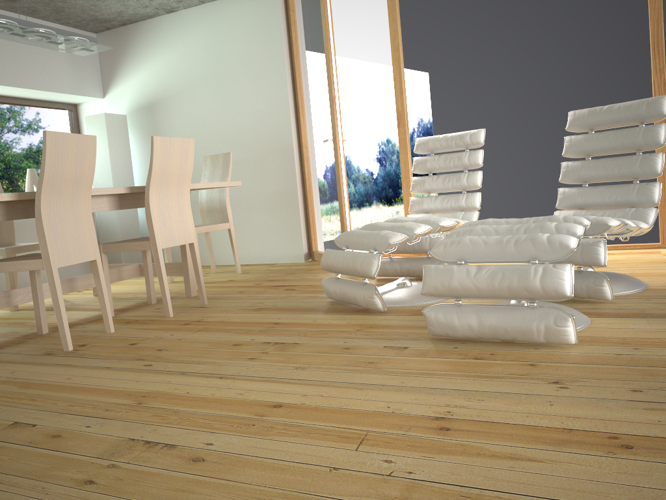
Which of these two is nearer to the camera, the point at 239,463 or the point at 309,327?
the point at 239,463

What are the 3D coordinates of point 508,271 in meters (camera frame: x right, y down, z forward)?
(0.64, 0.14, 2.09)

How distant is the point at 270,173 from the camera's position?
17.2 ft

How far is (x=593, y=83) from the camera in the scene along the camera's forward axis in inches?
165

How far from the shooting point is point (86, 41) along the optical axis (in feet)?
12.3

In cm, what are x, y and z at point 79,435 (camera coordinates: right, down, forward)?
(-73, 58, 166)

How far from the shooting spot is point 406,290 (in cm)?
310

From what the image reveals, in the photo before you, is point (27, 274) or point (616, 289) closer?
point (616, 289)

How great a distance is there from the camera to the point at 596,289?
2624 mm

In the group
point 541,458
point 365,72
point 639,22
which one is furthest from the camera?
point 365,72

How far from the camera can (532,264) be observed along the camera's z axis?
81.9 inches

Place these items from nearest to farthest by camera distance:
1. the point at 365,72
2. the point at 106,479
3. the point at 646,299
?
the point at 106,479
the point at 646,299
the point at 365,72

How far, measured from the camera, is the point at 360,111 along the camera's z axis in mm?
26686

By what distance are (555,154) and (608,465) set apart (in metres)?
3.48

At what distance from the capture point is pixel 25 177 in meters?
5.62

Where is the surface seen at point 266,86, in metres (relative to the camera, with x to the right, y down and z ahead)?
(-0.60, -1.31, 5.17)

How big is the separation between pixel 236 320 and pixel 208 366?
0.78 m

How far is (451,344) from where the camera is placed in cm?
222

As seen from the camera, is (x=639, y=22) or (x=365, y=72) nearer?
(x=639, y=22)

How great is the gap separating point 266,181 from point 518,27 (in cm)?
247

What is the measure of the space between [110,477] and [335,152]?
130 inches

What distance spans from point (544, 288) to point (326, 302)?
4.89 feet

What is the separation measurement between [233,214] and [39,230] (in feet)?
9.36
